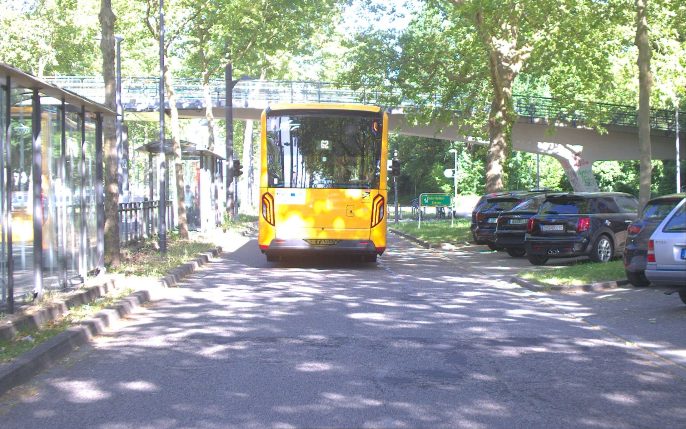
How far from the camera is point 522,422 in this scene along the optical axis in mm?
8378

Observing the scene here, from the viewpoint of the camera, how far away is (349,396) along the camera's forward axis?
367 inches

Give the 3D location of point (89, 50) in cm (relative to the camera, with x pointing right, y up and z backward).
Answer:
(-1508, 947, -7334)

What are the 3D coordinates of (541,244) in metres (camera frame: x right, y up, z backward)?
(3.99, -0.68, -24.41)

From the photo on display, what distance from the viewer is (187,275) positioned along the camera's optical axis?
2045 cm

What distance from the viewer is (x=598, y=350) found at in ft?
39.9

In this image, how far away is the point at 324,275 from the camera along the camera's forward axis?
74.8 feet

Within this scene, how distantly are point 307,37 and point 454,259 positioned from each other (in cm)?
1732

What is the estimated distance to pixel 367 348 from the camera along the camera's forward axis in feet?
39.8

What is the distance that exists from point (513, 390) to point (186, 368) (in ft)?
9.59

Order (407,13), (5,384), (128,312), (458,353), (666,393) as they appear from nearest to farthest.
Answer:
(5,384) < (666,393) < (458,353) < (128,312) < (407,13)

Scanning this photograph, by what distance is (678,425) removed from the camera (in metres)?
8.25

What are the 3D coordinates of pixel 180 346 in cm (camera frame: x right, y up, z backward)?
(-159, -134, -1217)

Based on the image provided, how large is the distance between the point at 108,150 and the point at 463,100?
30.2 meters

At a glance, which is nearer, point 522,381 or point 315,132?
point 522,381

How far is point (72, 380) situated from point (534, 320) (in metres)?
6.86

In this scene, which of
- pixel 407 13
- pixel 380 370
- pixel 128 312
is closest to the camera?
pixel 380 370

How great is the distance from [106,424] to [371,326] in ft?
21.7

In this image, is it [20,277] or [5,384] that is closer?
[5,384]

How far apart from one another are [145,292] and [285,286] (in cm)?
348

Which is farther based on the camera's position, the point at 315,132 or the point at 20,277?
the point at 315,132

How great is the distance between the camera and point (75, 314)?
13.7 metres

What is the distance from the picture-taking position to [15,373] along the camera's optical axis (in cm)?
937
